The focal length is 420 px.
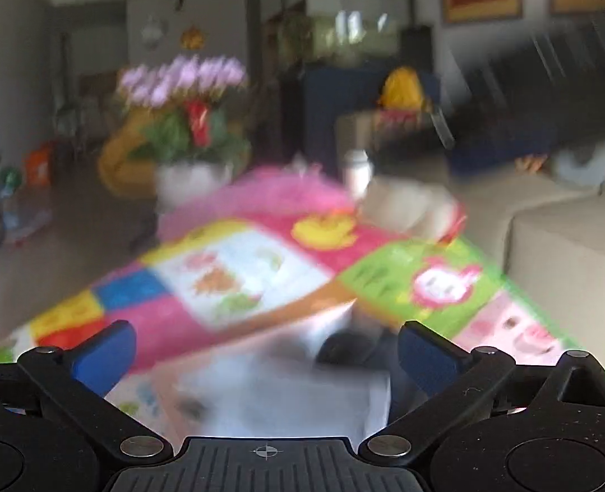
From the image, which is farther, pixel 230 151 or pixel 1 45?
pixel 1 45

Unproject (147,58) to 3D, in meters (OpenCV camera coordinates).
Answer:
(-1.915, -2.340, 4.642)

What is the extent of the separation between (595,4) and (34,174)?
14.379 feet

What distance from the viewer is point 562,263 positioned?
1.004 meters

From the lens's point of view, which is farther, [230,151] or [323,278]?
[230,151]

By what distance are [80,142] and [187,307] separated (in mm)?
4958

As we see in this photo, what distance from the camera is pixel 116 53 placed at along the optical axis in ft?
14.967

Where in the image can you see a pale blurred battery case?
(286,397)

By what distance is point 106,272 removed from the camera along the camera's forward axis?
173.8 centimetres

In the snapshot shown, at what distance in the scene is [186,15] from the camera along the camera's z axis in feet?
14.808

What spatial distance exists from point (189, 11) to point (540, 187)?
4.699 meters

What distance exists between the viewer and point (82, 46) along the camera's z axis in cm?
442.3

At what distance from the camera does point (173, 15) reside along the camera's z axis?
14.681ft

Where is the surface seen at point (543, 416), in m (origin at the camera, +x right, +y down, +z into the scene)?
(0.046, 0.032, 0.065)

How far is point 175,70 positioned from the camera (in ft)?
3.607

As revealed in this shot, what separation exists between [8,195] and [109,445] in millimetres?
2800

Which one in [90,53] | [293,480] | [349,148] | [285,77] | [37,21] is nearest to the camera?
[293,480]

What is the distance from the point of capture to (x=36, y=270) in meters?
1.718
